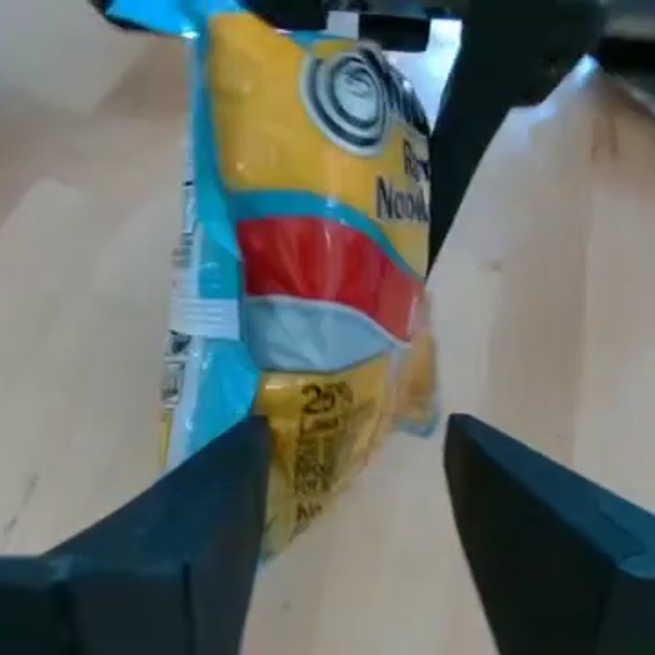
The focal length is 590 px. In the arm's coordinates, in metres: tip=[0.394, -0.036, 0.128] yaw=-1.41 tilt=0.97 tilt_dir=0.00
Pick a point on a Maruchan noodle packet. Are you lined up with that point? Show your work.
Maruchan noodle packet: at (301, 253)
Going straight down, the gripper lands at: (348, 444)
Error right in the image ~ -0.014 m
Error up in the image ~ 0.027 m
Image right, in the arm's axes = (cos(yaw), sin(yaw)) = (cos(-1.41), sin(-1.41)) = (0.160, -0.987)
Image up, in the arm's axes = (-sin(yaw), cos(yaw)) = (0.987, 0.160)
Move = error right * image right + error up * image up = -0.014 * (0.160, -0.987) + 0.027 * (0.987, 0.160) = (0.024, 0.018) m
New position = tip + move = (0.394, -0.036) + (0.024, 0.018) = (0.418, -0.018) m
Length of the move = sqrt(0.024**2 + 0.018**2) = 0.030 m
Lined up (within 0.02 m)? 0.030 >= 0.02, so no
